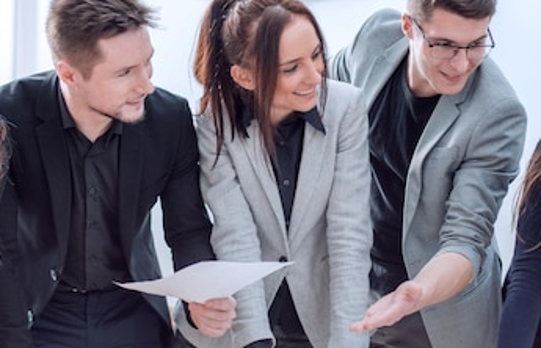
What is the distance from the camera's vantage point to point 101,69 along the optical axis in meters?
2.58

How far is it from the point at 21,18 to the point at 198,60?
372 centimetres

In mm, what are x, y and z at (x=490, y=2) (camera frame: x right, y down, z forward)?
(506, -395, 2740)

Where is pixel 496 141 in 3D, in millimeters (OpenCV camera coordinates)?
(534, -76, 2800)

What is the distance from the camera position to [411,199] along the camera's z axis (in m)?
2.83

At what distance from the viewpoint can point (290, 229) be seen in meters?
2.70

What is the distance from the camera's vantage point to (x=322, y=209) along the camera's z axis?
2.70 m

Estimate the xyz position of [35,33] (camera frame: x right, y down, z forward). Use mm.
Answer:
(-1235, -736, 6254)

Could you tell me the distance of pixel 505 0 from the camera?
566 cm

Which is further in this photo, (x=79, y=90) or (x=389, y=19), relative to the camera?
(x=389, y=19)

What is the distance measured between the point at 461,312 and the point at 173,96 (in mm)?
859

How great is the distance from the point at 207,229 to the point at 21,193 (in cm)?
43

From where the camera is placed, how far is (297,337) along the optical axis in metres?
2.80

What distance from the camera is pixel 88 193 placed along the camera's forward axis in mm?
2663

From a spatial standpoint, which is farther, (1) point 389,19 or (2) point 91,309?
(1) point 389,19

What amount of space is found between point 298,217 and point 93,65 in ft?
1.87

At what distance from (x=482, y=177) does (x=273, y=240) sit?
52 cm

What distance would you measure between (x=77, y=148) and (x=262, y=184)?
0.42 meters

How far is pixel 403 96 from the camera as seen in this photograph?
298 centimetres

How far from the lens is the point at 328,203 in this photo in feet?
8.89
